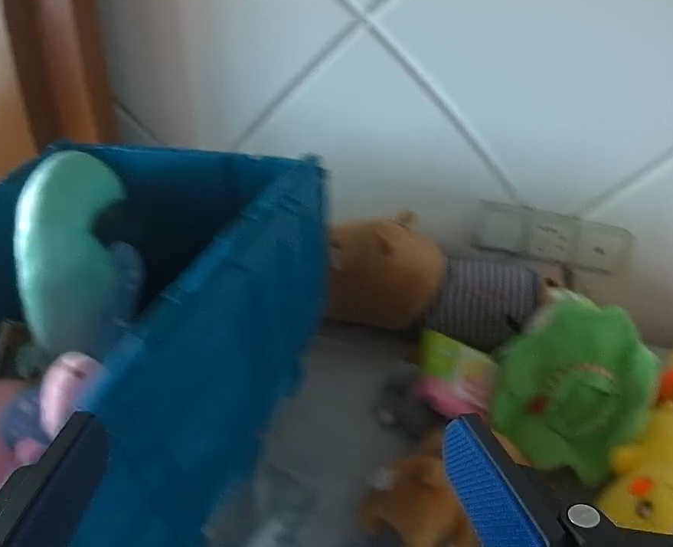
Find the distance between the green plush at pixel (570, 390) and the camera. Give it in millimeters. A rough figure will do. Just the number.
476

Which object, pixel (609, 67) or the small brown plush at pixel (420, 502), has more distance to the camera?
pixel (609, 67)

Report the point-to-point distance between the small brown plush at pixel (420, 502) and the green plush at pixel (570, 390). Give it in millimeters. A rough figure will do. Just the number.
219

